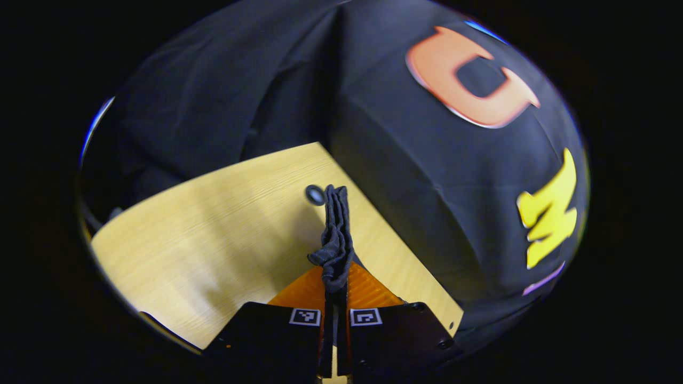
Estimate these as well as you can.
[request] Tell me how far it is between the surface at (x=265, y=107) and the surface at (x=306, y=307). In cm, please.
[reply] Around 63.3 cm, point to point.
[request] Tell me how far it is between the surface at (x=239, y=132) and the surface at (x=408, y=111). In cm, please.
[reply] Around 57.2 cm, point to point.
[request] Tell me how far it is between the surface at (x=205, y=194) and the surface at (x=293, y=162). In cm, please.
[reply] Around 22.5 cm, point to point.
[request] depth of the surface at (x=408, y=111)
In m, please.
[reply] The depth is 0.315 m.
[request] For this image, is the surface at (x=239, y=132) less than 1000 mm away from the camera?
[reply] Yes.
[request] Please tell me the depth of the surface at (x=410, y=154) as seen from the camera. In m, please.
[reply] 0.357 m.
